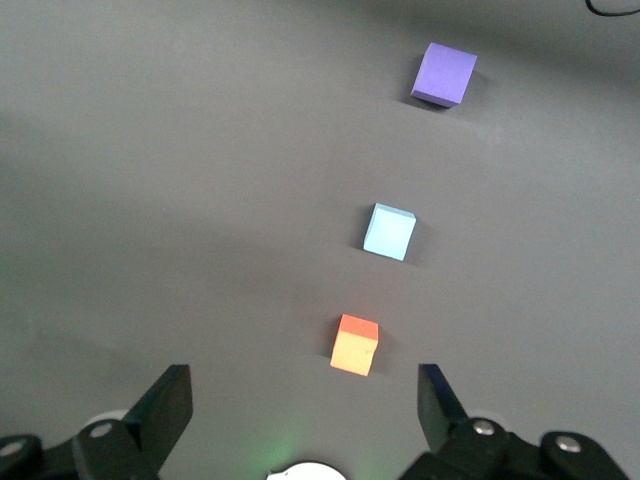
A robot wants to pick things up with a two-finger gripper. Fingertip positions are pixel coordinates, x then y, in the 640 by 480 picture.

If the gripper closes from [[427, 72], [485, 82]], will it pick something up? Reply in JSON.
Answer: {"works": false, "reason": "finger_hits_object"}

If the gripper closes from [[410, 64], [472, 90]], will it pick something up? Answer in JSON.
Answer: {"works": true}

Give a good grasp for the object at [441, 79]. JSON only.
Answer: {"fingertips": [[412, 68], [470, 87]]}

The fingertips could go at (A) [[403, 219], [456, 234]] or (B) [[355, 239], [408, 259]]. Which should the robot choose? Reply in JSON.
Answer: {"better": "B", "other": "finger_hits_object"}

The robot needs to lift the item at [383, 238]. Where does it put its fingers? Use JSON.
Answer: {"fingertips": [[364, 222], [414, 237]]}

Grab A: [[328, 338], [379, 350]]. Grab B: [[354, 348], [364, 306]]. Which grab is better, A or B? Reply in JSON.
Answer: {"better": "A", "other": "finger_hits_object"}

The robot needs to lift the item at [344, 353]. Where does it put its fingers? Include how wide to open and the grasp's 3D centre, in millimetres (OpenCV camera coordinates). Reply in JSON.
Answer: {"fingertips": [[329, 337], [378, 350]], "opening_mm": 81, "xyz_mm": [50, 163, 614]}

